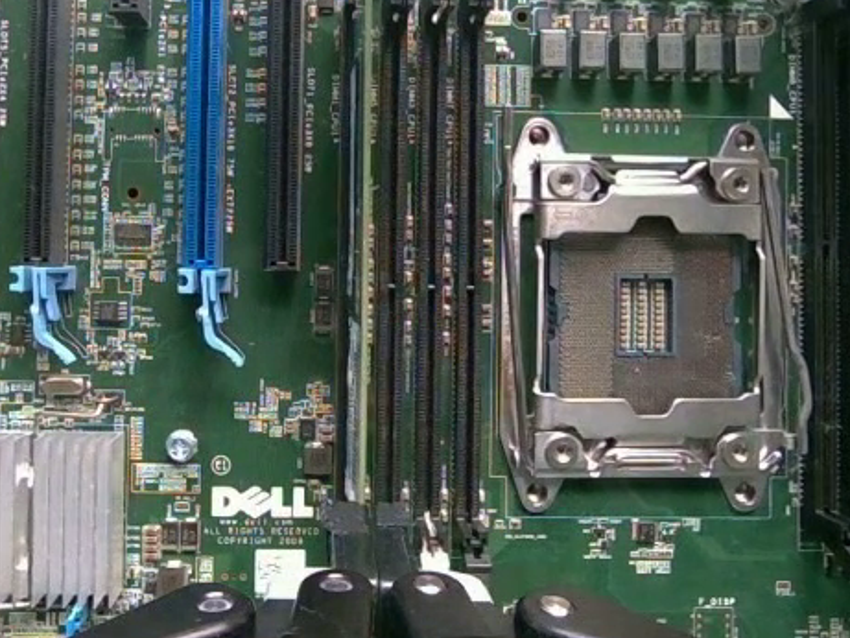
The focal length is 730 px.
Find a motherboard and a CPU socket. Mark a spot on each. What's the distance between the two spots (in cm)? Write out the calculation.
Motherboard: pixel (249, 177), depth ≈ 19.4 cm
CPU socket: pixel (642, 338), depth ≈ 19.2 cm
Difference across the image ≈ 11.3 cm
Depth difference = 19.4 − 19.2 = 0.2 cm
Straight-line distance = √(difference across the image² + depth difference²) = √(11.3² + 0.2²) = 11.3 cm
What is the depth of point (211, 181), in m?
0.187
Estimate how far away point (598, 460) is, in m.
0.189
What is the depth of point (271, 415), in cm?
19.2
